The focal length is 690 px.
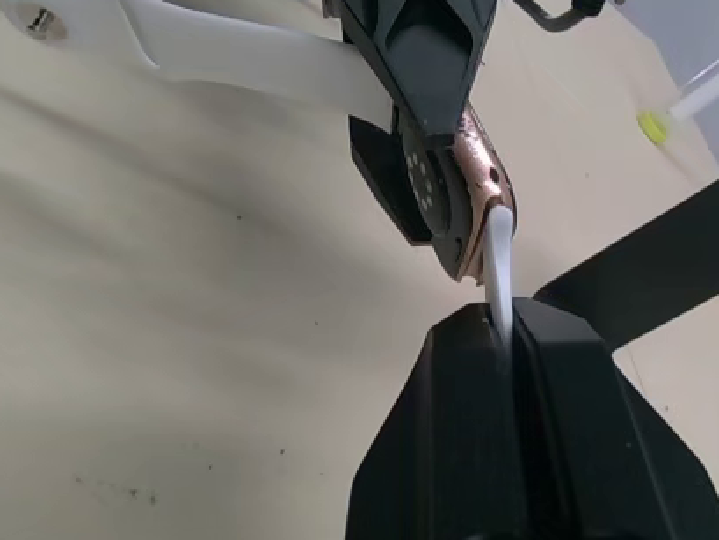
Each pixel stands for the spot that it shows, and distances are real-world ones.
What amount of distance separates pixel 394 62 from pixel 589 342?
0.056 m

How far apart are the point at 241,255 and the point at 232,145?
0.045m

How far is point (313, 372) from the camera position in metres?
0.203

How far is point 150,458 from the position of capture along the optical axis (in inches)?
6.28

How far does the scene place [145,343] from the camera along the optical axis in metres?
0.173

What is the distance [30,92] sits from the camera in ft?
0.631

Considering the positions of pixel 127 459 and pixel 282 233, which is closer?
pixel 127 459

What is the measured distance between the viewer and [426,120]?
10.6cm

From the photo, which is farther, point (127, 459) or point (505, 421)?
point (127, 459)

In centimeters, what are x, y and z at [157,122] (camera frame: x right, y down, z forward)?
(-6.1, -4.5, 21.6)

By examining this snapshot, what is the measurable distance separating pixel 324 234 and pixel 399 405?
165mm

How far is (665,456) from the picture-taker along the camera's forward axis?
6.5 cm

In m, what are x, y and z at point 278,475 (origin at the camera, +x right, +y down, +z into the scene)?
(-0.020, 0.052, 0.178)

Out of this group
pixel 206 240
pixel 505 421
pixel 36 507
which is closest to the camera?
pixel 505 421

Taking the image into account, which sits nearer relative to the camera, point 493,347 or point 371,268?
point 493,347

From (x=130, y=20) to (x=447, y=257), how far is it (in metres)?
0.068

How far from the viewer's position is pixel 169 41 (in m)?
0.125

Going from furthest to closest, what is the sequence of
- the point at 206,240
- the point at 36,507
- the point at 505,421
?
the point at 206,240, the point at 36,507, the point at 505,421

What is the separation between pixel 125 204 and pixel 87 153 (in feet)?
0.057

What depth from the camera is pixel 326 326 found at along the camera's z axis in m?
0.216

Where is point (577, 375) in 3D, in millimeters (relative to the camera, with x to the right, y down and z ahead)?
(22, 11, 70)

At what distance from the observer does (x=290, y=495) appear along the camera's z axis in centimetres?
17.7

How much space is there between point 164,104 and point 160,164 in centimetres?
2.6
